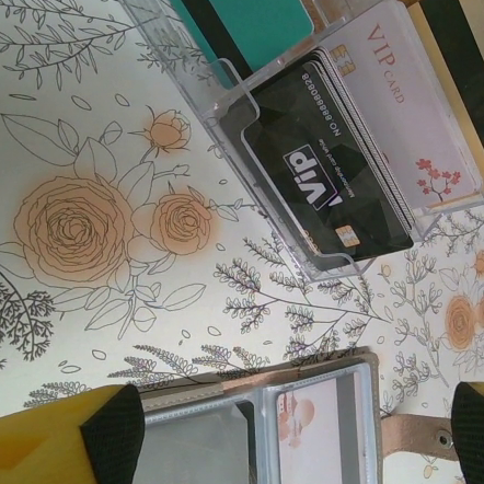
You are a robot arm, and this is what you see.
Of the two objects the snap seen at (416, 433) and the pale card seen at (318, 444), the closer one to the fingertips is the pale card.
To reach the black VIP card seen at (318, 164), the snap seen at (416, 433) would have to move horizontally in the image, toward the left.
Looking at the image, the black VIP card seen at (318, 164) is positioned relative to the pale card seen at (318, 444) in this vertical direction: up.
